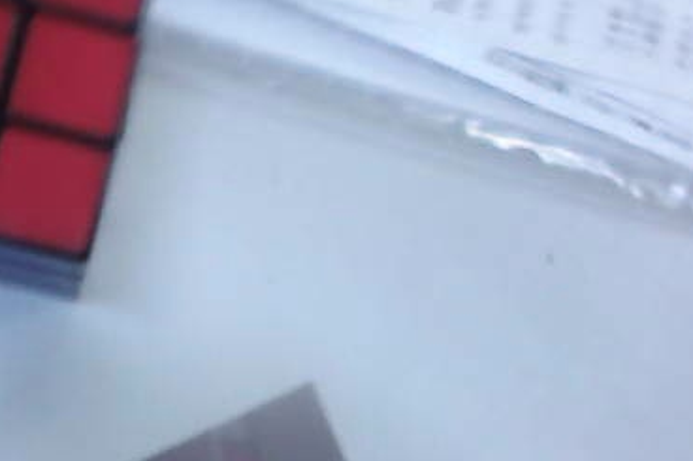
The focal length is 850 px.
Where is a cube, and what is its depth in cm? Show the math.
Location: (70, 87)
Edge pixels: (19, 64), (129, 91)
Apparent size = √((129 − 19)² + (91 − 64)²) = 113 px
Real size ≈ 1.7 cm
Depth = focal length × real size ÷ apparent size = 850 × 1.7 ÷ 113 = 12.8 cm
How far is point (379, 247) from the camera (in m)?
0.20
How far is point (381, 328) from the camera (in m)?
0.20
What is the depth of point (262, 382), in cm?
19.3
